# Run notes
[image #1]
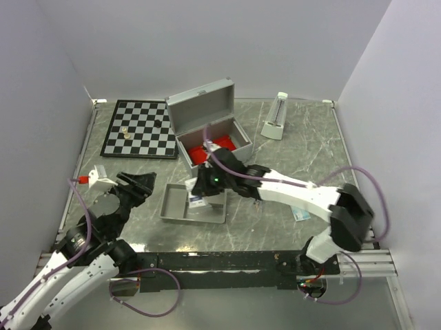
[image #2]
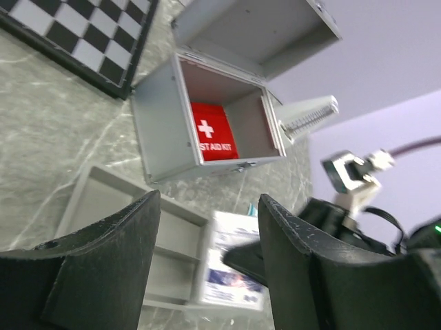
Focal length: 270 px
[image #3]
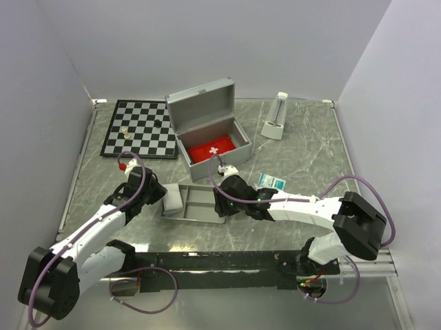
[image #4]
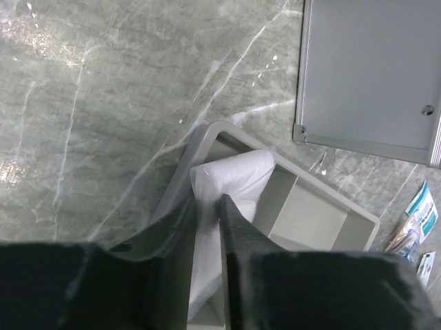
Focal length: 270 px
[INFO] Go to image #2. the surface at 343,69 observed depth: 30.5 inches
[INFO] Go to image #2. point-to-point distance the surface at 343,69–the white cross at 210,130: 20.0 inches
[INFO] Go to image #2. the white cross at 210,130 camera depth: 20.0 inches
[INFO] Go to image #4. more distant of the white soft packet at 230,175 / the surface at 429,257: the surface at 429,257
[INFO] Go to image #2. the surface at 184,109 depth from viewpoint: 13.9 inches
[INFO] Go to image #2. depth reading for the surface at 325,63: 30.0 inches
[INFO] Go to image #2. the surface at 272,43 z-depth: 18.9 inches
